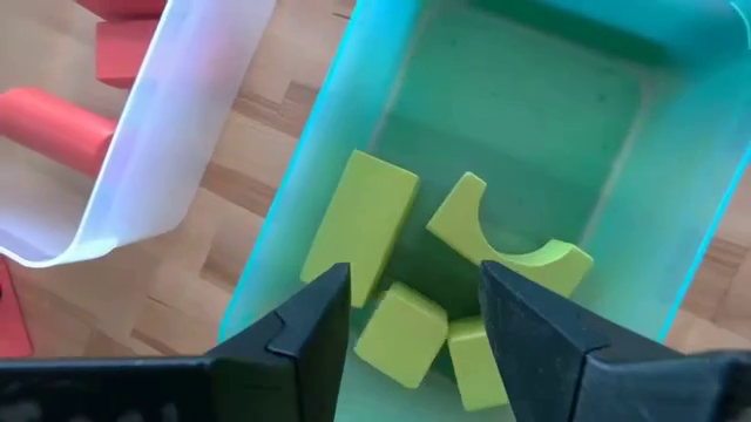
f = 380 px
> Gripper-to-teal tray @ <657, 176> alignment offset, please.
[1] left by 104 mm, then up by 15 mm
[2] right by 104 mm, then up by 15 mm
2
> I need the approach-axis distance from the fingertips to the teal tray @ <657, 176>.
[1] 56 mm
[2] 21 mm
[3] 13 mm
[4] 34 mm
1
